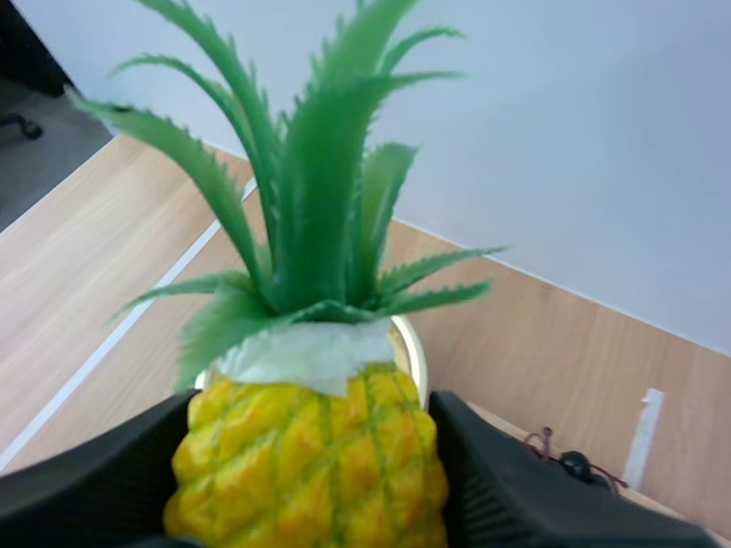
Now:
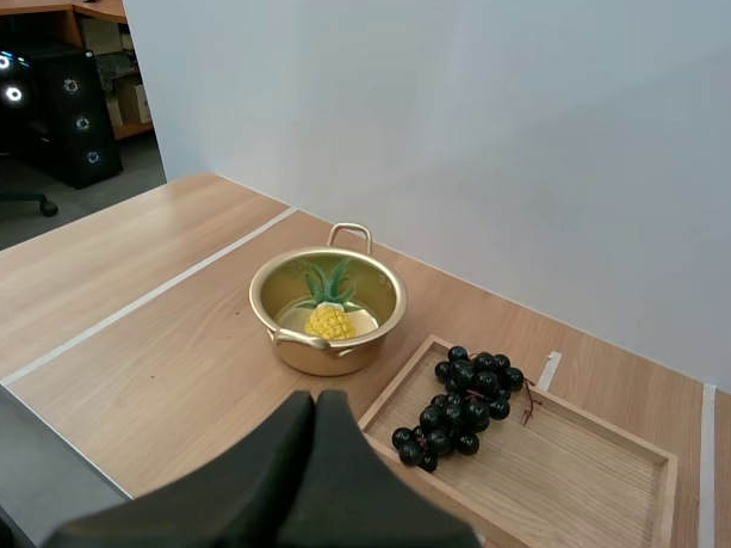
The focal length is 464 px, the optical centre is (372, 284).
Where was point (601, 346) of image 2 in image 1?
[725, 369]
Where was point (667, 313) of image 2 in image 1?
out of view
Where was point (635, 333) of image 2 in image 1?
out of view
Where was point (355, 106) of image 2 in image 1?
[308, 28]
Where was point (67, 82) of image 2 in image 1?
out of view
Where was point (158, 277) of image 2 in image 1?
[97, 329]
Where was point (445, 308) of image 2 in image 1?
[487, 327]
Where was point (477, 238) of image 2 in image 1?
[530, 221]
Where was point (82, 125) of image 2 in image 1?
hidden
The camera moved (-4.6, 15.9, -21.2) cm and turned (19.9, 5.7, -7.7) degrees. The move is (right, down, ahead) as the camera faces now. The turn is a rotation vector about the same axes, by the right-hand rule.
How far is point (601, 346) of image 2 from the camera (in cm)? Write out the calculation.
Same point in image 1: (725, 369)
Lens distortion: small
Without the rotation = (725, 369) rotated by (-19.9, -5.7, 7.7) degrees = (676, 592)
Parallax in y = 592 - 346 = 246 px
Pixels from centre = 592 - 284 = 308 px
Depth = (focal length * move down - pixels from centre * move ahead) / parallax = (464 * 15.9 - 308 * (-21.2)) / 246 = (7377.6 - (-6529.6)) / 246 = 13907.2 / 246 = 56.5 cm
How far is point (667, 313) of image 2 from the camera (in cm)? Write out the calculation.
Same point in image 1: out of view, so can't triangulate
Depth by eye ~ 51.6 cm
